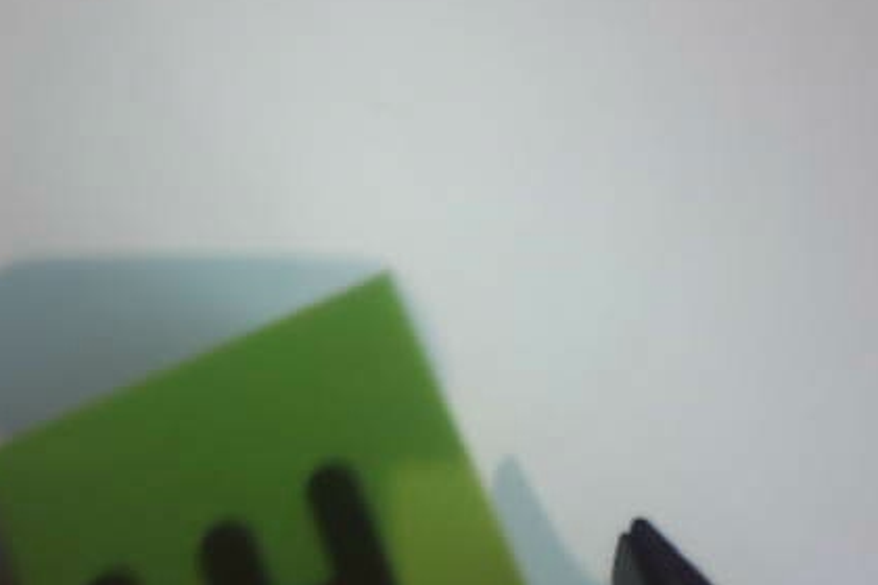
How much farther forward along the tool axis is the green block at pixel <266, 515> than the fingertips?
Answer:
0.3 inches
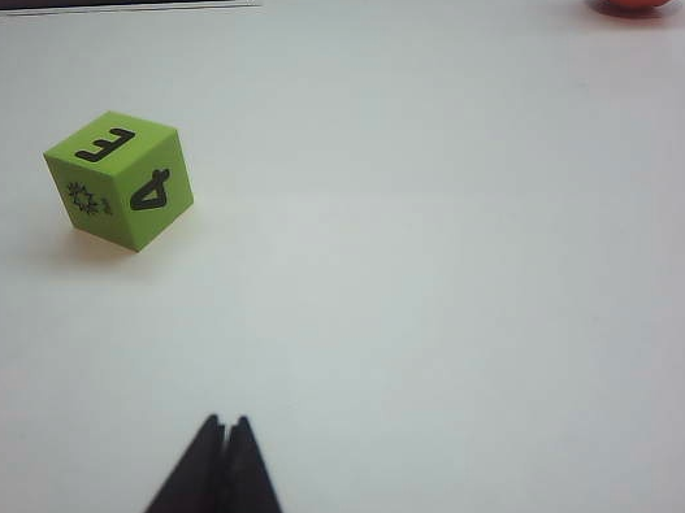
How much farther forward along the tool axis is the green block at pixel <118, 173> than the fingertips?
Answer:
7.6 inches
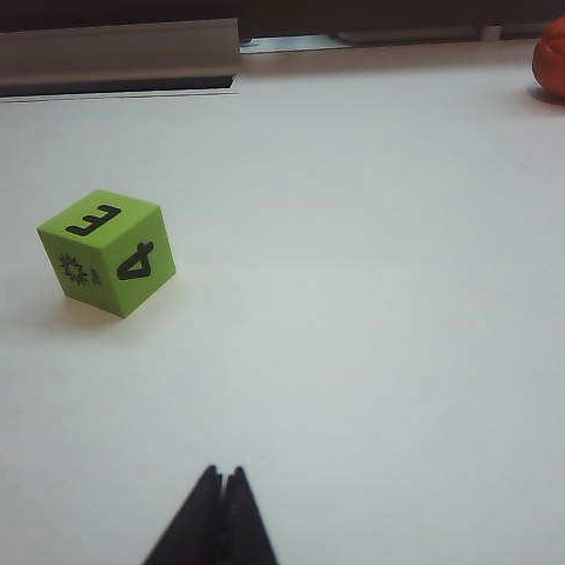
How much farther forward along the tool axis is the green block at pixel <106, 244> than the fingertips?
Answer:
7.6 inches
